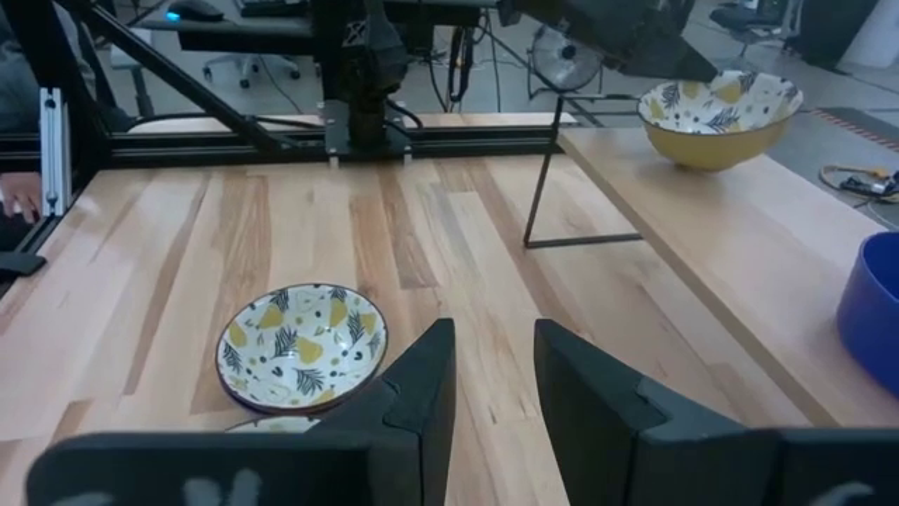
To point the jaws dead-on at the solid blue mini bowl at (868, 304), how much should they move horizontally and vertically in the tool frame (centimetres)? It's 19.8 cm right and 4.6 cm down in the gripper's frame.
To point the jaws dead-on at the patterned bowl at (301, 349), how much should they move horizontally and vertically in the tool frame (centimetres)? Aligning the claw with the patterned bowl at (301, 349) in the gripper's own frame takes 13.6 cm left and 15.2 cm down.
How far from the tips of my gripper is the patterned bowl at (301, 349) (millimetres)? The gap is 309 mm.
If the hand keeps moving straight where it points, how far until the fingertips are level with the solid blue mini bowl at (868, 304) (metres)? That'd be 0.107 m.
